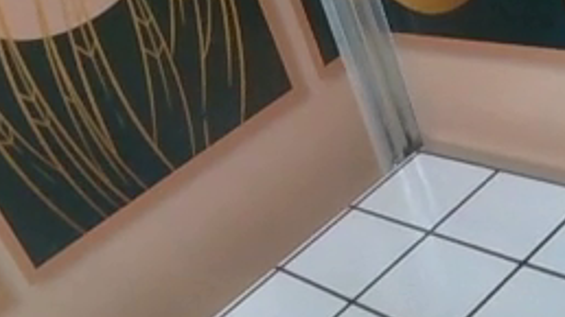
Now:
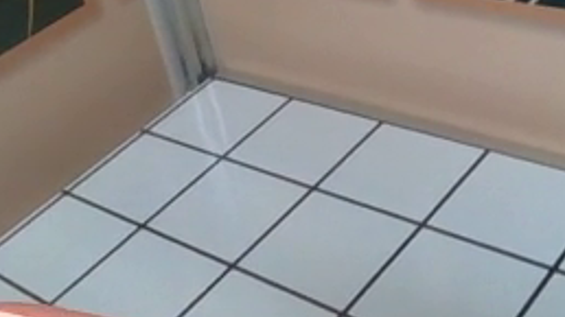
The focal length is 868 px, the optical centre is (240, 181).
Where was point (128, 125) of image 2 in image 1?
[336, 201]
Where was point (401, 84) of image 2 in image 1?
out of view
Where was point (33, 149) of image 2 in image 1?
[248, 227]
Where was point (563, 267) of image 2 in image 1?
out of view
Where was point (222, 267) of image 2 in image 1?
out of view
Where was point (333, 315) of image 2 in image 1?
out of view
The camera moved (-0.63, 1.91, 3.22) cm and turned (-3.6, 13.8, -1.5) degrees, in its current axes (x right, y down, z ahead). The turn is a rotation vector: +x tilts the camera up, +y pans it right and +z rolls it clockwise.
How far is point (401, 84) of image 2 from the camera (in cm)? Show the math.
Same point in image 1: out of view, so can't triangulate
Depth: about 75.6 cm
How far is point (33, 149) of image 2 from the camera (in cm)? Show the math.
Same point in image 1: (248, 227)
Lens distortion: small
With the camera's turn undone = (248, 227) rotated by (3.6, -13.8, 1.5) degrees = (35, 170)
Disparity in y = 170 - 149 = 21 px
Pixels from centre = 170 - 181 = -11 px
Depth = (focal length * move down - pixels from centre * move ahead) / disparity = (868 * 1.91 - (-11) * 3.22) / 21 = (1657.88 - (-35.42)) / 21 = 1693.3 / 21 = 80.6 cm
